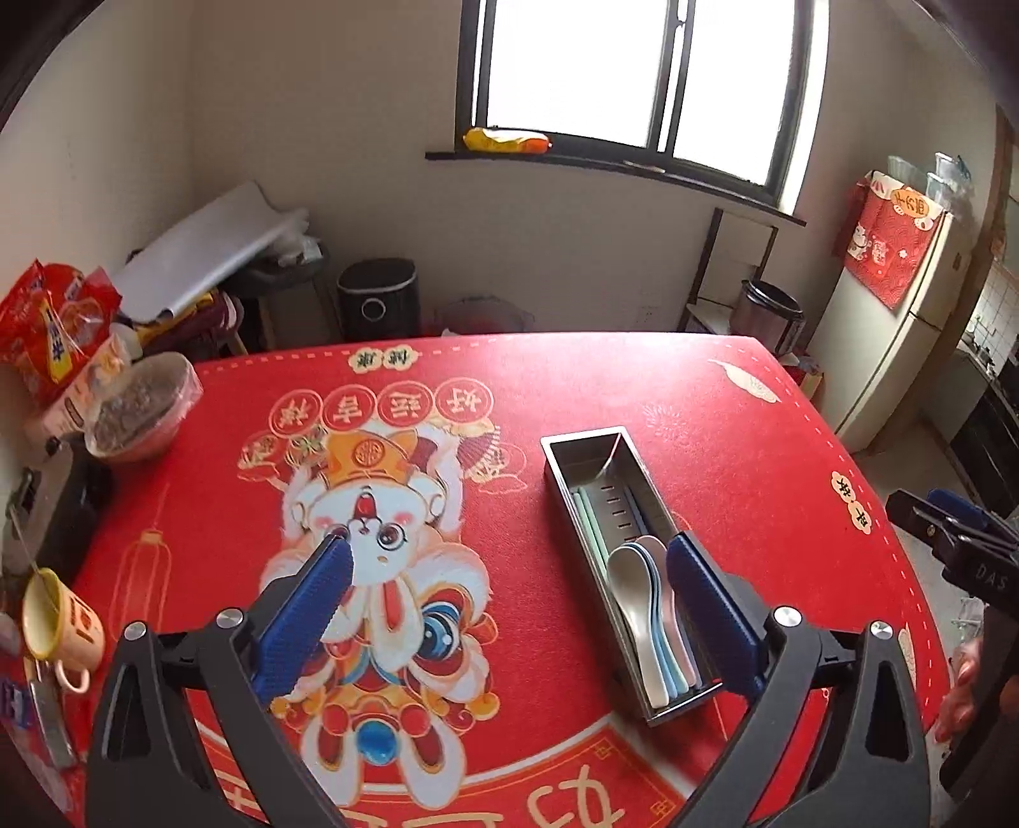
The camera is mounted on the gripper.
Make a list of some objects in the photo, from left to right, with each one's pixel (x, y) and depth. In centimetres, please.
black bin: [379, 299], 97.6 cm
yellow plastic packet: [477, 139], 91.5 cm
metal cutlery tray: [577, 459], 41.9 cm
plastic spoon: [628, 575], 30.9 cm
silver black pot: [762, 311], 109.4 cm

